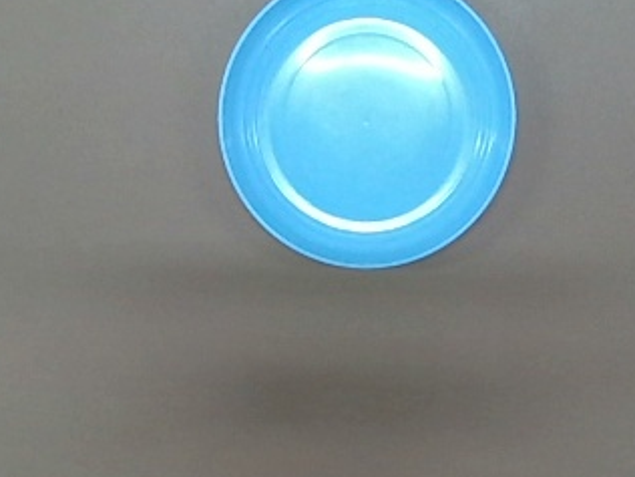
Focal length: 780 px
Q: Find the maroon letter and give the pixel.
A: no maroon letter visible
Q: Where in the image do you see the blue plate, and how far from the camera (in cm)?
A: x=366, y=117, 54.1 centimetres
Q: Camera distance of the surface at x=296, y=65, in cm? Just the number.
A: 53.7
